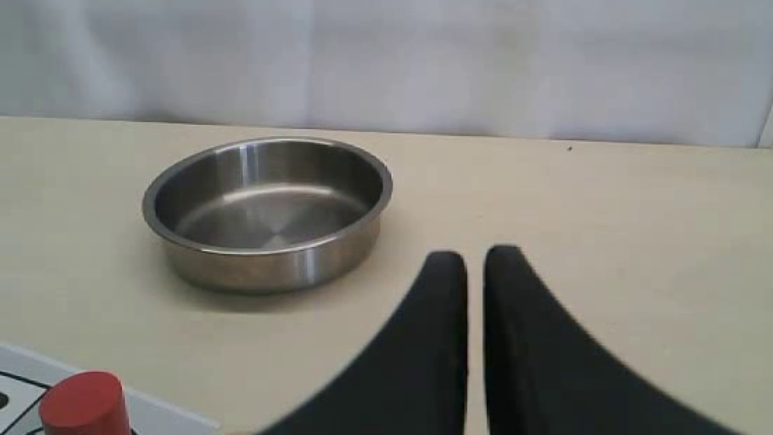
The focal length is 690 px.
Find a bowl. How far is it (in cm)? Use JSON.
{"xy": [267, 211], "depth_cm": 57.0}
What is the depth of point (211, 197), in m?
0.567
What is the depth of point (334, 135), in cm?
72.4
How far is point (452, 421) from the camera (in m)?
0.068
